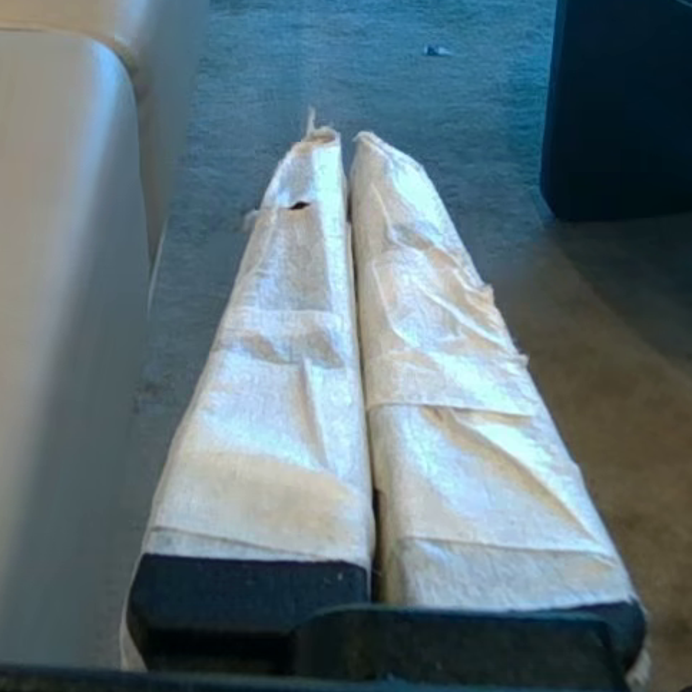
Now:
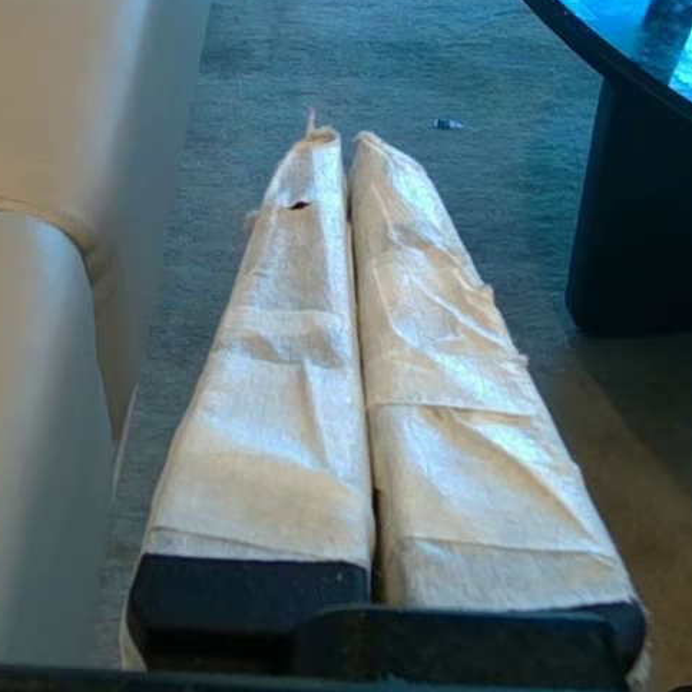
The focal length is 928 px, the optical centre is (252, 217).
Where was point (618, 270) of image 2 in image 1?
[583, 152]
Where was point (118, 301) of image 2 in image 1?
[153, 127]
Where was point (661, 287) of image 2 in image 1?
[622, 169]
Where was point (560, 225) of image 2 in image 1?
[538, 132]
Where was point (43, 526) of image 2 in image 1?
[107, 244]
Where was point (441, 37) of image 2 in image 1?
out of view
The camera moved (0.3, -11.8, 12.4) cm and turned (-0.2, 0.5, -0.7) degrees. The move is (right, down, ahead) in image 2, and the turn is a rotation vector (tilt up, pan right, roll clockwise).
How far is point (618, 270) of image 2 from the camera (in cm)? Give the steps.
Match in image 1: (583, 152)
Lens distortion: small
With the camera's turn undone = (583, 152) rotated by (0.2, -0.5, 0.7) degrees = (575, 153)
Disparity in y = 153 - 270 = -117 px
Pixels from centre = 153 - 217 = -64 px
Depth = (focal length * move down - pixels from centre * move ahead) / disparity = (928 * (-11.8) - (-64) * 12.4) / (-117) = (-10950.4 - (-793.6)) / (-117) = -10156.8 / (-117) = 86.8 cm
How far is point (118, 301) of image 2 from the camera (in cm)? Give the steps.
Match in image 1: (153, 127)
Lens distortion: small
With the camera's turn undone = (153, 127) rotated by (0.2, -0.5, 0.7) degrees = (146, 122)
Disparity in y = 122 - 301 = -179 px
Pixels from centre = 122 - 217 = -95 px
Depth = (focal length * move down - pixels from centre * move ahead) / disparity = (928 * (-11.8) - (-95) * 12.4) / (-179) = (-10950.4 - (-1178)) / (-179) = -9772.4 / (-179) = 54.6 cm
